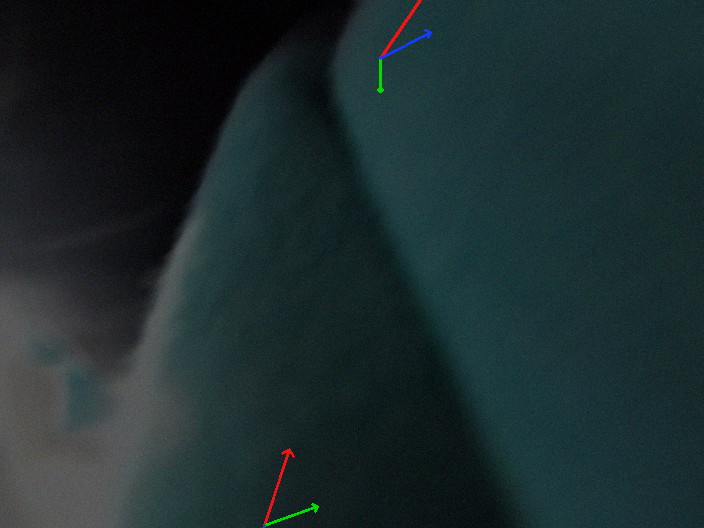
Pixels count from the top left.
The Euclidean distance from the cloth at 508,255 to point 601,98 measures 22 mm.
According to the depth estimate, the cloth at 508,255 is 60 mm from the camera.
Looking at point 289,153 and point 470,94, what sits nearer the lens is point 289,153.
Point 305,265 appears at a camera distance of 37 mm.
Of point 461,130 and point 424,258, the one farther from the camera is point 461,130.
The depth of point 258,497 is 51 mm.
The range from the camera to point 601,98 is 54 mm.
